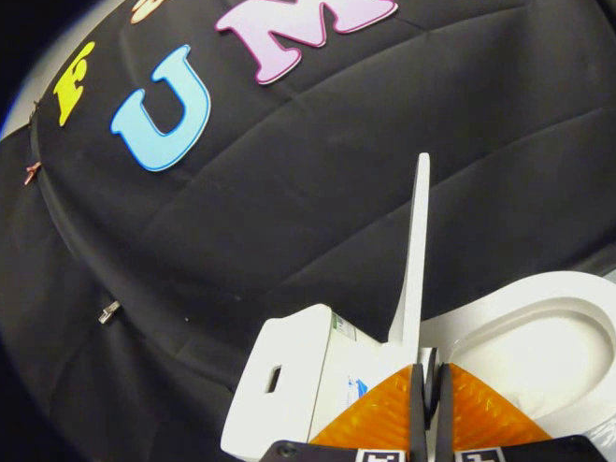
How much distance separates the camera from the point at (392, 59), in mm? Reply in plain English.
Around 549 mm.
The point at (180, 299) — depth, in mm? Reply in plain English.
It's about 924 mm away.
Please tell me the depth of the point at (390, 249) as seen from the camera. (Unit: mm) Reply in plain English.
Close to 761 mm.
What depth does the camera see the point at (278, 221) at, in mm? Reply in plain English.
The camera is 758 mm from the point at (278, 221).
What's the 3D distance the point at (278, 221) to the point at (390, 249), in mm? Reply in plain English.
Close to 301 mm.
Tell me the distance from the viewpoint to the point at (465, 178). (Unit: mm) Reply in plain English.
Roughly 650 mm from the viewpoint.
